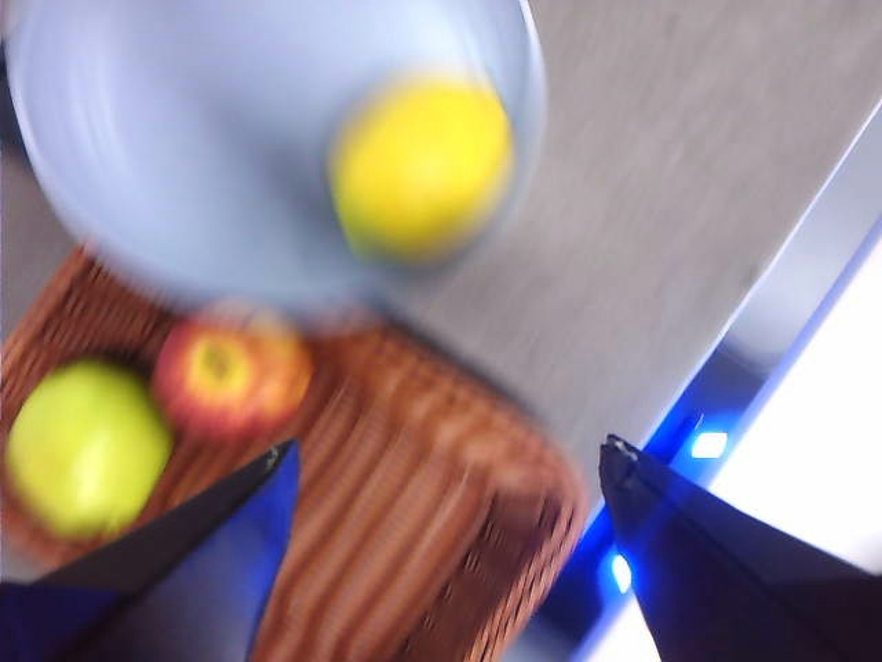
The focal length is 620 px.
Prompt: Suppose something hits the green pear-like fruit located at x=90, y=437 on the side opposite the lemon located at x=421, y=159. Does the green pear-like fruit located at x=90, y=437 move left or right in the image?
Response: right

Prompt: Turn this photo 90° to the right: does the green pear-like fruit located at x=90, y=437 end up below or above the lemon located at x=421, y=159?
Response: above

